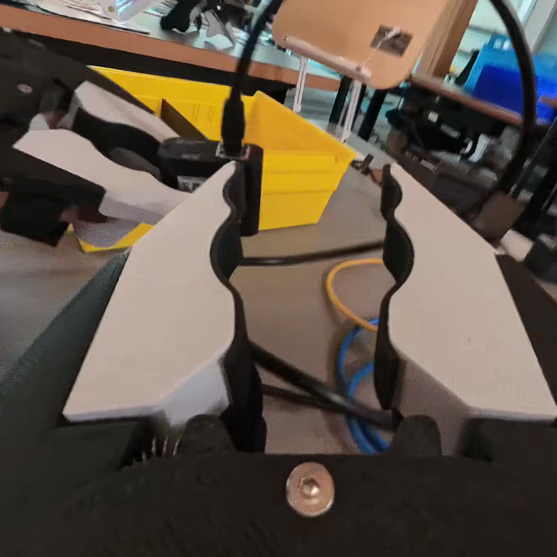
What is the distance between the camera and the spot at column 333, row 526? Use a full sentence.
The distance from the camera to the spot at column 333, row 526 is 53 mm.

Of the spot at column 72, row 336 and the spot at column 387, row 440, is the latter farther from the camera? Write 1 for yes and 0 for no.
1

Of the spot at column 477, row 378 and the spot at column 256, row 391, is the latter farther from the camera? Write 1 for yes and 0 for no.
1

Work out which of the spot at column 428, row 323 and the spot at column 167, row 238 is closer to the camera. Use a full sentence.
Between the spot at column 167, row 238 and the spot at column 428, row 323, the nearer to the camera turns out to be the spot at column 428, row 323.

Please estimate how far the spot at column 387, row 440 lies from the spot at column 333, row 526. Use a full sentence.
A straight line from the spot at column 387, row 440 to the spot at column 333, row 526 would be 259 mm long.

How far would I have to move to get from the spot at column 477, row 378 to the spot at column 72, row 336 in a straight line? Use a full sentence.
Measured in 3D, the distance from the spot at column 477, row 378 to the spot at column 72, row 336 is 70 mm.

